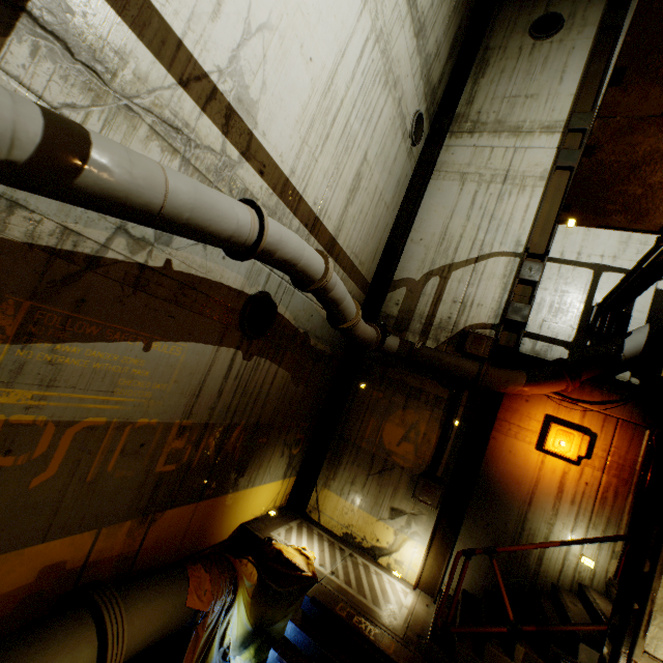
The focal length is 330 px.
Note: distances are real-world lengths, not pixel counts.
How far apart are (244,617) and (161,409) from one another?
3795 millimetres

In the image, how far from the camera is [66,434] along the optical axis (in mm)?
3514

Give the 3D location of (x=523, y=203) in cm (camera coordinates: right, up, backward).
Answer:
(479, 319, -827)

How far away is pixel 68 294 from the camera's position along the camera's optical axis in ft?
10.4

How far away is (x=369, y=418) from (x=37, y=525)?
638 cm

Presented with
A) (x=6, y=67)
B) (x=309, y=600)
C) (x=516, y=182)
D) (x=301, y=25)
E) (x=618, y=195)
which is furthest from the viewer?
(x=516, y=182)

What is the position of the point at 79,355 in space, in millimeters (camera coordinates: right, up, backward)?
(-2589, -250, -3402)

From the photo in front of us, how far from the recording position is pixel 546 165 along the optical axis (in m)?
8.28

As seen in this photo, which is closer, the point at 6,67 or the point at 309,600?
the point at 6,67

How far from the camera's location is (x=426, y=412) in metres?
7.92

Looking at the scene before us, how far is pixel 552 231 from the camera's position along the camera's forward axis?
7785 millimetres

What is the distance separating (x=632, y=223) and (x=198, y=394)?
21.5ft

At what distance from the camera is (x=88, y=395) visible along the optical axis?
3.59 m

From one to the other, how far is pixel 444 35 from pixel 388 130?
379 cm

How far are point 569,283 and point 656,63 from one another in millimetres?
5474

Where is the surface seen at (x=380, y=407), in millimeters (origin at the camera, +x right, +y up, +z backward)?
(1244, -1925, -8383)

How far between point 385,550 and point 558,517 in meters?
3.63

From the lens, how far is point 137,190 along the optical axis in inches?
90.3

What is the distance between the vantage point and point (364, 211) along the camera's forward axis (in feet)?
25.3

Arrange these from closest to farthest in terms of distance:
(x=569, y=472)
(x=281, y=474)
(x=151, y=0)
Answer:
(x=151, y=0)
(x=569, y=472)
(x=281, y=474)

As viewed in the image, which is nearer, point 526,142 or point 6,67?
point 6,67

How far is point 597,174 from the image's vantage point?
13.1 feet
